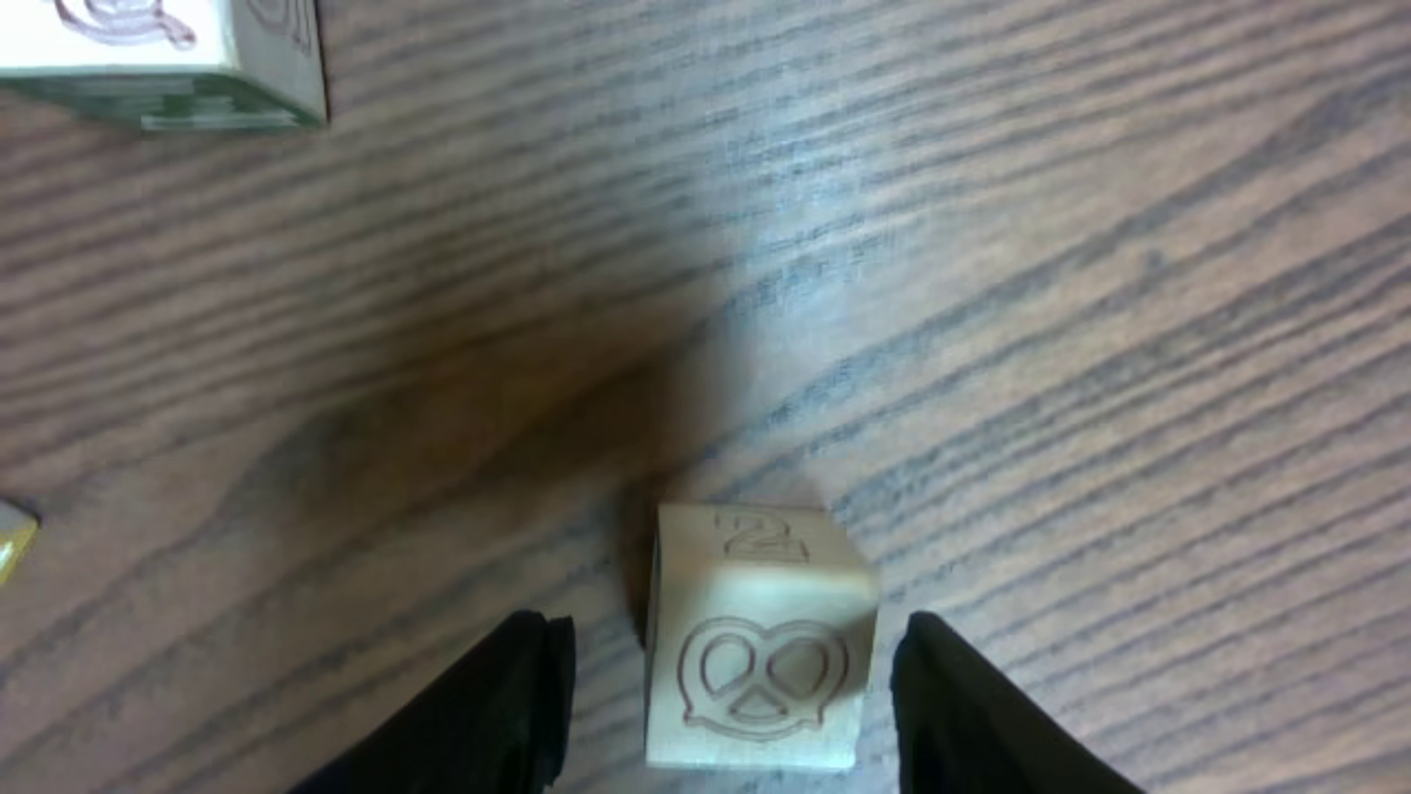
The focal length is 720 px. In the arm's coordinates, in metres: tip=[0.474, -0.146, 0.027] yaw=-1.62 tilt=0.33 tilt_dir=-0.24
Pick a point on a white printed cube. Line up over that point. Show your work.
White printed cube: pixel (766, 587)
Where the gripper would land: (700, 648)
Gap right in the picture ≈ 0.009 m
Gap up in the picture ≈ 0.008 m
Picture right, in the arm's axes = (cos(yaw), sin(yaw)) = (cos(-1.62), sin(-1.62)) = (-0.049, -0.999)
Picture up, in the arm's axes = (-sin(yaw), cos(yaw)) = (0.999, -0.049)
Move = gap right × picture right + gap up × picture up = 0.009 × (-0.049, -0.999) + 0.008 × (0.999, -0.049) = (0.008, -0.009) m
Target = tip + move = (0.474, -0.146) + (0.008, -0.009) = (0.482, -0.155) m
Distance to move = √(0.008² + (-0.009)²) = 0.012 m
Lined up to begin with (within 0.02 m)? 0.012 < 0.02, so yes
